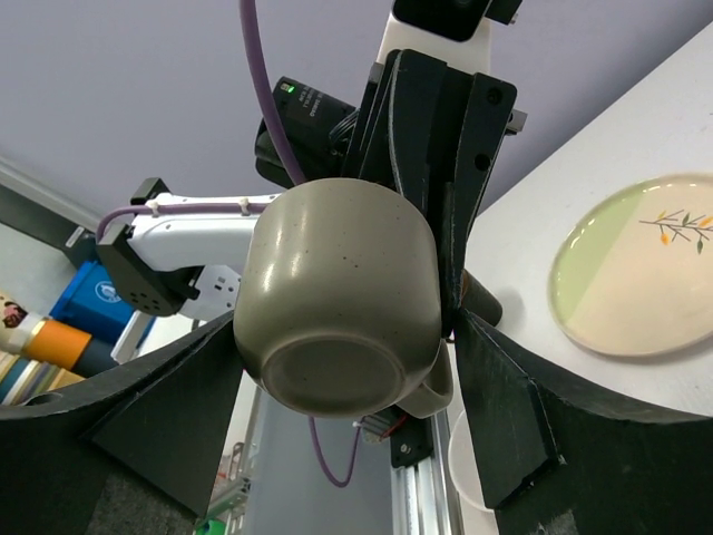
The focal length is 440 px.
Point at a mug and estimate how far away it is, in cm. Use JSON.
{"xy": [338, 322], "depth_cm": 10.7}
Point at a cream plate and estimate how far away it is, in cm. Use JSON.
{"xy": [630, 290], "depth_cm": 44.2}
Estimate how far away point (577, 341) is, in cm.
45.5
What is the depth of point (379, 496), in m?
0.58
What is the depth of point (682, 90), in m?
0.53
